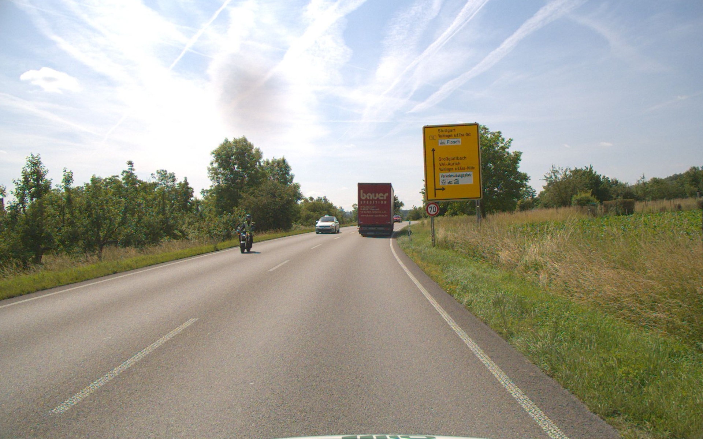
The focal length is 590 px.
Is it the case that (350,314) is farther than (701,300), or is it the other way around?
(350,314)

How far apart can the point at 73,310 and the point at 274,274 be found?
6.35m

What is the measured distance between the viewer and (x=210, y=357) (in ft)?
21.0

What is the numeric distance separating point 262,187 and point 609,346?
5658 centimetres

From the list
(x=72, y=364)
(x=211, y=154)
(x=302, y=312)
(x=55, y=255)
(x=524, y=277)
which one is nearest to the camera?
(x=72, y=364)

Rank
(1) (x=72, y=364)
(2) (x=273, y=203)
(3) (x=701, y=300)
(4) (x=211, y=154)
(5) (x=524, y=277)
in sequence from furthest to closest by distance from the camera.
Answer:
(4) (x=211, y=154) > (2) (x=273, y=203) > (5) (x=524, y=277) > (3) (x=701, y=300) > (1) (x=72, y=364)

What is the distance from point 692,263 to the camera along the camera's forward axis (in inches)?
272

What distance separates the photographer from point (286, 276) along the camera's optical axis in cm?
1497

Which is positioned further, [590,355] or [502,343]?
[502,343]

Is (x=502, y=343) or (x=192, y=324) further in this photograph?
(x=192, y=324)

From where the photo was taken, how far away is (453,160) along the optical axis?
26.5 m

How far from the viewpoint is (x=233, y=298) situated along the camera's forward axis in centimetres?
1095

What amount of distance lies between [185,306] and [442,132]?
729 inches

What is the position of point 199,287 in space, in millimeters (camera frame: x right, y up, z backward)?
(-3387, -1466, -12706)

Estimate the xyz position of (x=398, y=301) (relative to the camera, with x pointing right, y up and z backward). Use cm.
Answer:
(76, -149, -1068)

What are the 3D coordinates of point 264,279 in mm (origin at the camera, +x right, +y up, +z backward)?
(-2262, -1466, -14354)

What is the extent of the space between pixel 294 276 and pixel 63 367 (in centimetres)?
915

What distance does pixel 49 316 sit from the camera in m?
9.28

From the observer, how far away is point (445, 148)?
26.5m

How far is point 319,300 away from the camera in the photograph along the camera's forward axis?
35.2ft

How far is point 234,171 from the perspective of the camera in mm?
67418

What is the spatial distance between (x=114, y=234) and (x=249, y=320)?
27661 mm

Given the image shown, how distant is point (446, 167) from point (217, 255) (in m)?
10.6
